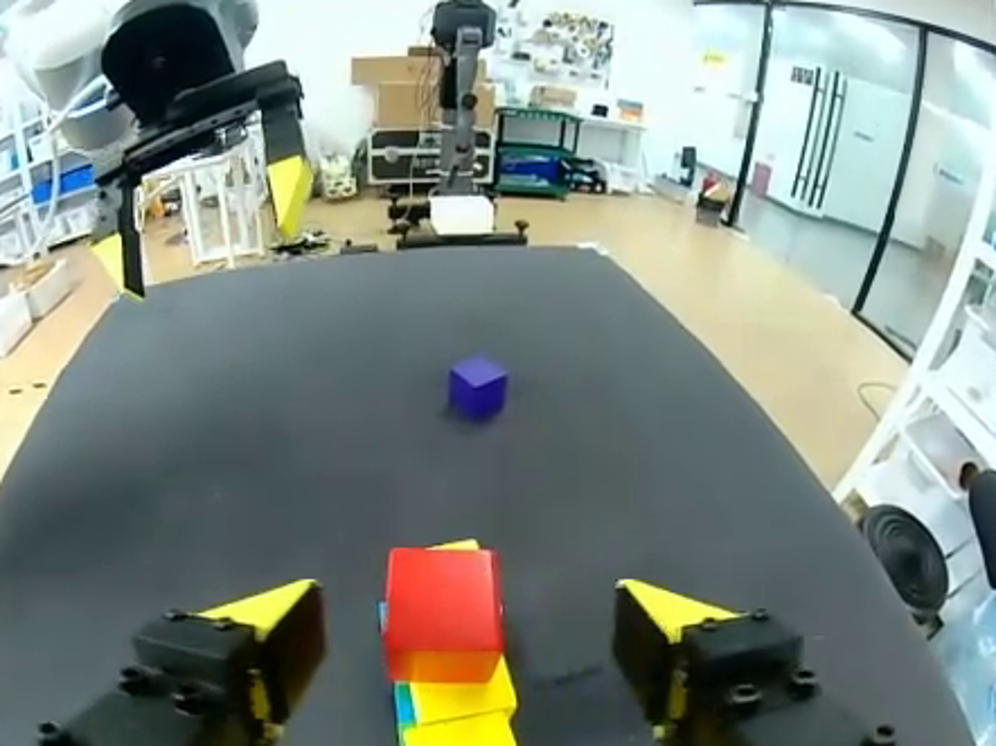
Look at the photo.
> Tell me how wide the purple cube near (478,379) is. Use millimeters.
41 mm
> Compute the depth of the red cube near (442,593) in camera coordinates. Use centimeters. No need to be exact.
12 cm
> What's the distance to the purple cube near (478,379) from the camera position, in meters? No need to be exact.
0.34 m
